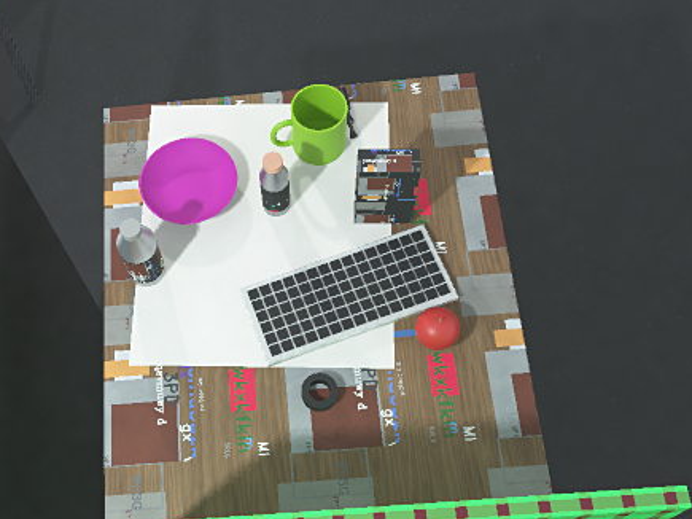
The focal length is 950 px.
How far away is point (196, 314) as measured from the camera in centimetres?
143.5

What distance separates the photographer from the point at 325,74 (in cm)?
275.1

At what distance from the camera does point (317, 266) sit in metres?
1.458

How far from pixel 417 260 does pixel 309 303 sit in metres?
0.177

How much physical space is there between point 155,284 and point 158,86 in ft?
4.602

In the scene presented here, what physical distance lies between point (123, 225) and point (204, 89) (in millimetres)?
1461

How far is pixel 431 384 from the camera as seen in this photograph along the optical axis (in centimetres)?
140.0

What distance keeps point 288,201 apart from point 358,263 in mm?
148

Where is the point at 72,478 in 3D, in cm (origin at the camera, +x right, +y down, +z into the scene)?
(-57.4, 46.2, 194.7)

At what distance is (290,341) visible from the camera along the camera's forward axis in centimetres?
140.3

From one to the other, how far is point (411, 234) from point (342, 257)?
11.0cm

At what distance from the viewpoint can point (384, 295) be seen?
144.1cm

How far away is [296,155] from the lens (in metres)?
1.555

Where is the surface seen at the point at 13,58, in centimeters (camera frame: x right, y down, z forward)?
(-89.0, -54.3, 249.6)

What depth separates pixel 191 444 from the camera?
135.1 centimetres

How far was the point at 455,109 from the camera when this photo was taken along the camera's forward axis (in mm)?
1597

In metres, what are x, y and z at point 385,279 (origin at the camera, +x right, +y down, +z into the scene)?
(0.059, 0.030, 1.449)
